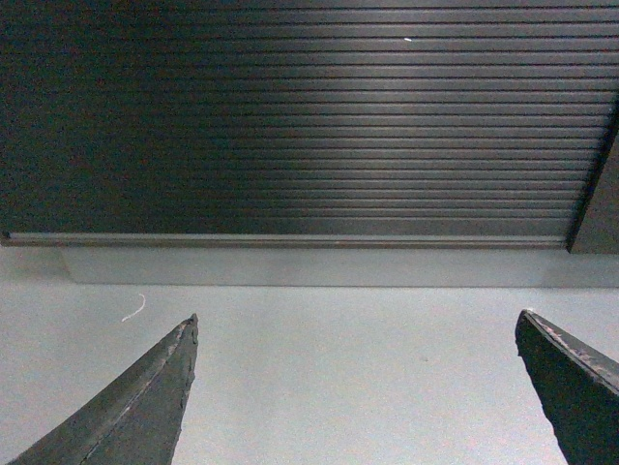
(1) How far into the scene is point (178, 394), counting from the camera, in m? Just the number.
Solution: 0.089
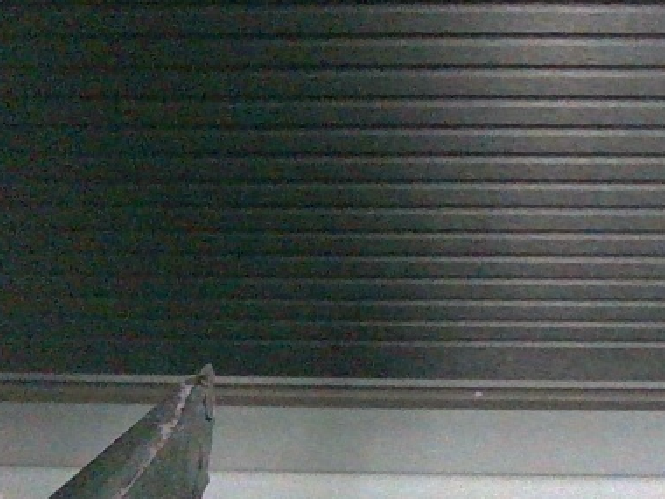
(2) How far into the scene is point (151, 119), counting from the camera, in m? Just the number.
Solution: 0.546
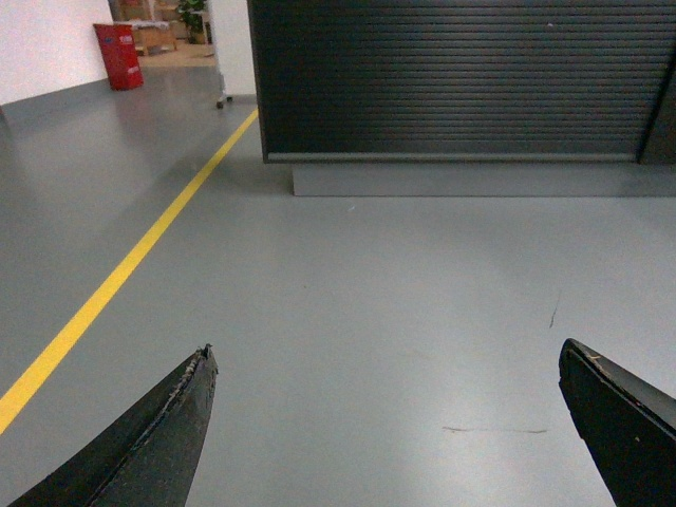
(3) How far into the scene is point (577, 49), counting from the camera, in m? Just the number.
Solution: 1.305
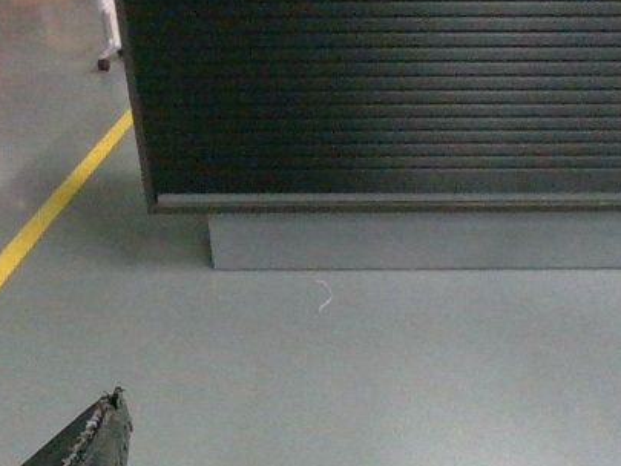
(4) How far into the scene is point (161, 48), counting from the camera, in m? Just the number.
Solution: 0.960
